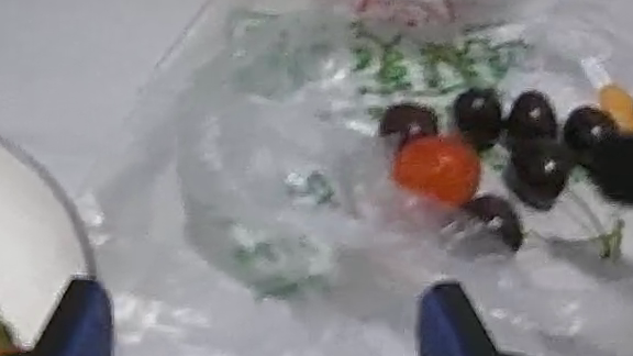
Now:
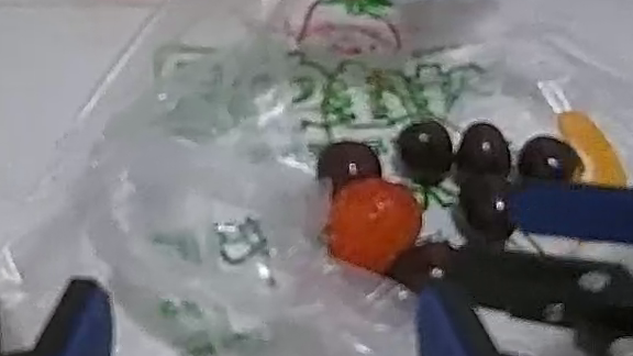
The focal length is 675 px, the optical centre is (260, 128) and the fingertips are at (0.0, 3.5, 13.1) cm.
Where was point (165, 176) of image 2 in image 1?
[239, 129]
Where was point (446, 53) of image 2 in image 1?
[494, 29]
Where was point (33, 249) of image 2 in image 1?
[112, 195]
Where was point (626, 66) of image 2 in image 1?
out of view
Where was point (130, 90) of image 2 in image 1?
[205, 48]
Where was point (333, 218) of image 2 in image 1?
[399, 171]
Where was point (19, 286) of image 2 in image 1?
[100, 228]
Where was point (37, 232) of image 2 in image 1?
[115, 179]
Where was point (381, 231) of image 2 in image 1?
[444, 183]
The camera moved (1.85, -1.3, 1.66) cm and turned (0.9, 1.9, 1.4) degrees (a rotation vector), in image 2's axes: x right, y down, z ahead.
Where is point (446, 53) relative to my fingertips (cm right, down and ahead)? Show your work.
Same point in image 1: (494, 29)
Lens distortion: too large to triangulate
Depth by eye ≈ 33.6 cm
Right of the camera ≈ 9.6 cm
Down from the camera ≈ -3.8 cm
From the fingertips = (right, down, depth) - fingertips = (9.6, -3.8, 33.6) - (0.0, 3.5, 13.1) = (9.6, -7.3, 20.5) cm
Between the fingers? no
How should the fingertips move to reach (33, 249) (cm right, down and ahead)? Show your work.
Same point in image 1: (112, 195)
Lens distortion: too large to triangulate
Depth by eye ≈ 21.9 cm
Right of the camera ≈ -7.8 cm
Down from the camera ≈ 4.2 cm
From the fingertips = (right, down, depth) - fingertips = (-7.8, 4.2, 21.9) - (0.0, 3.5, 13.1) = (-7.8, 0.7, 8.8) cm
Between the fingers? no
